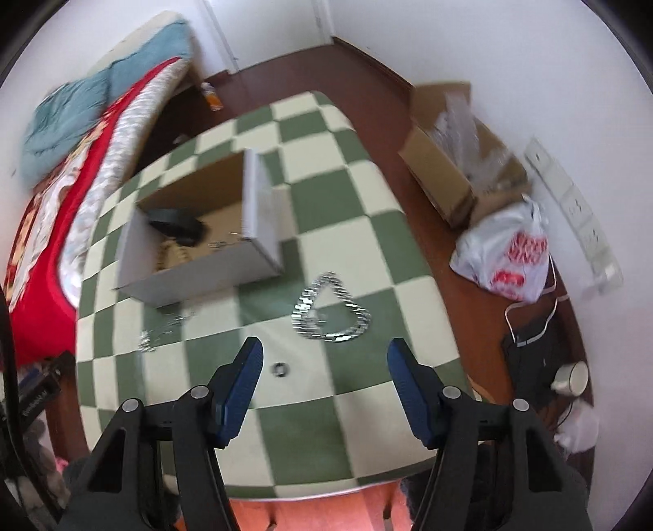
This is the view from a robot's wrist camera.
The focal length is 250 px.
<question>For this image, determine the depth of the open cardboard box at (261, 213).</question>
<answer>216 mm</answer>
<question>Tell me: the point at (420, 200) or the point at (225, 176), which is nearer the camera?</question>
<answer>The point at (225, 176)</answer>
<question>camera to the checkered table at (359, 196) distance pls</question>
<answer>265 mm</answer>
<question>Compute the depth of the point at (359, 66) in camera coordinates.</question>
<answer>1212 mm</answer>
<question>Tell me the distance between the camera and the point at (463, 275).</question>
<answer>627 mm</answer>
